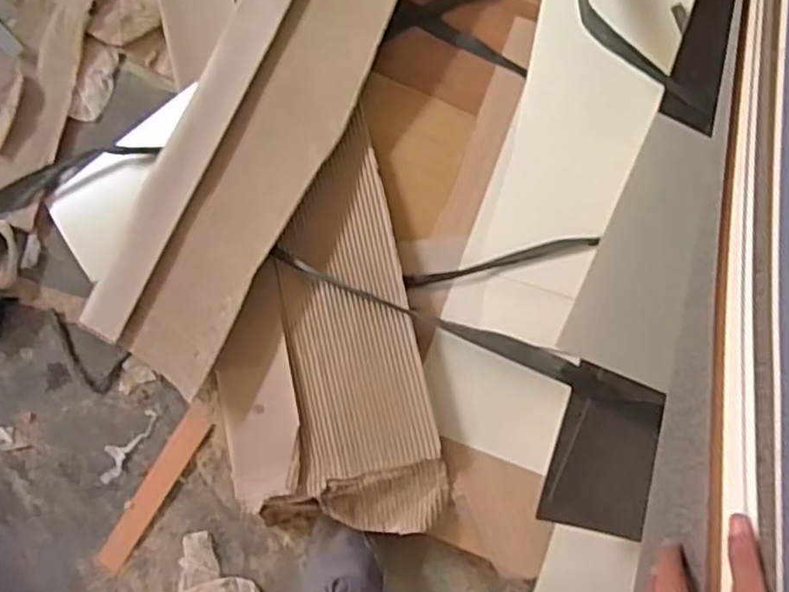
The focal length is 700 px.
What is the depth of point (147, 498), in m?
0.908
